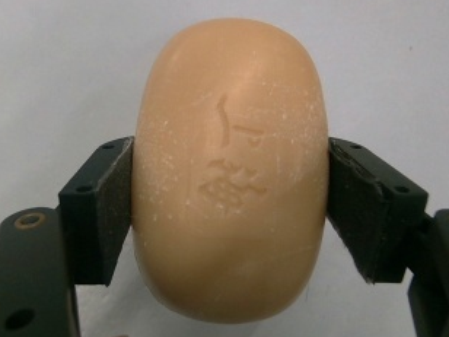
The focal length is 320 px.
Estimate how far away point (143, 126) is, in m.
0.090
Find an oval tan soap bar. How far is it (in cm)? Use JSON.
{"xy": [231, 180], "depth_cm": 8.0}
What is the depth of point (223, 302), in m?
0.083
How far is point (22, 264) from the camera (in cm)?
5.9
